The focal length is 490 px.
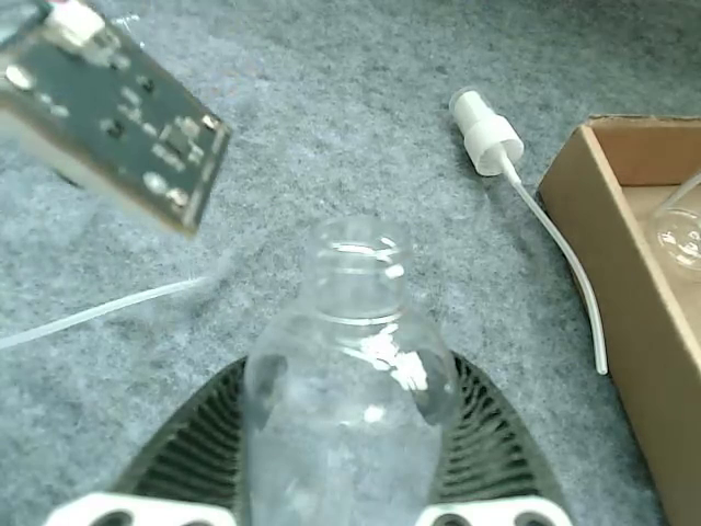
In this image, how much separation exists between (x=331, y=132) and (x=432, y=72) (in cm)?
7.4

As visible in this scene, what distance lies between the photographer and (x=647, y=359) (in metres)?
0.170

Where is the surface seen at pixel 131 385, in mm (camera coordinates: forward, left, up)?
(165, 77, -40)

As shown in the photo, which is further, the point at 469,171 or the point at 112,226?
the point at 469,171

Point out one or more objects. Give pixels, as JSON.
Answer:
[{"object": "clear bottle", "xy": [353, 429]}]

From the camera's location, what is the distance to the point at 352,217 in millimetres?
209

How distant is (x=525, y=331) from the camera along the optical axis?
195 mm

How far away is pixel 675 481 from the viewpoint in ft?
0.531

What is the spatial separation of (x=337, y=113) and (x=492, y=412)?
6.90 inches

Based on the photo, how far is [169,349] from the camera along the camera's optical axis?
172 millimetres

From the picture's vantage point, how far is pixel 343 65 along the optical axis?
0.842ft

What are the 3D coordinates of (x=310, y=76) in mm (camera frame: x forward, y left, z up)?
(249, 26, 94)

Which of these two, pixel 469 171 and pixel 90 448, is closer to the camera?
pixel 90 448

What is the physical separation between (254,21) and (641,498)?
10.86 inches

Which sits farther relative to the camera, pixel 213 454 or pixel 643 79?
pixel 643 79

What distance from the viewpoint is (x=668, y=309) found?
16.1cm

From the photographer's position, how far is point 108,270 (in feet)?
0.598

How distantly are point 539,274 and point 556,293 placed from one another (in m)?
0.010
